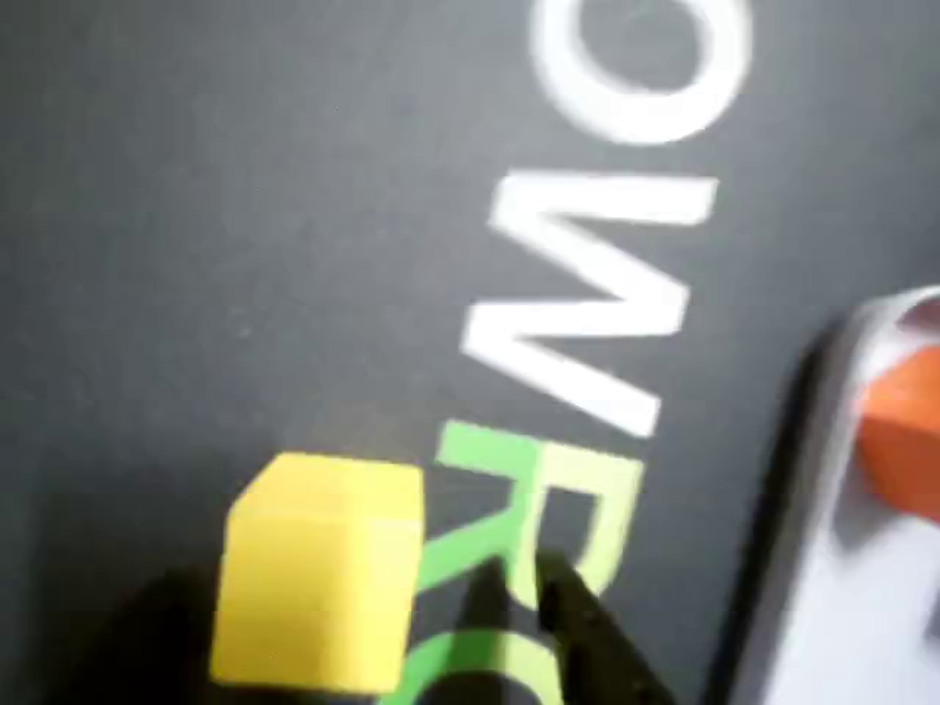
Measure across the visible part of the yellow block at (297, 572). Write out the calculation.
True span ≈ 2.5 cm
Opposite edges: (222, 563), (415, 586)
Span in the image = √((415 − 222)² + (586 − 563)²) = 194 px
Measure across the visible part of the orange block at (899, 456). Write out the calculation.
True span ≈ 2.8 cm
Opposite edges: (899, 364), (899, 508)
Span in the image = 508 − 364 = 144 px
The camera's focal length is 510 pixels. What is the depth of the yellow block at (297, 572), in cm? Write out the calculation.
Distance = focal length × true span ÷ span in the image = 510 × 2.5 ÷ 194 = 6.6 cm
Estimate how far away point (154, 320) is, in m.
0.085
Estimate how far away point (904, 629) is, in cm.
10.9
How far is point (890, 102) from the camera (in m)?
0.096
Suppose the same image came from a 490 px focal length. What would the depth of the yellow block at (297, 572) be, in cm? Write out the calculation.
Distance = focal length × true span ÷ span in the image = 490 × 2.5 ÷ 194 = 6.3 cm
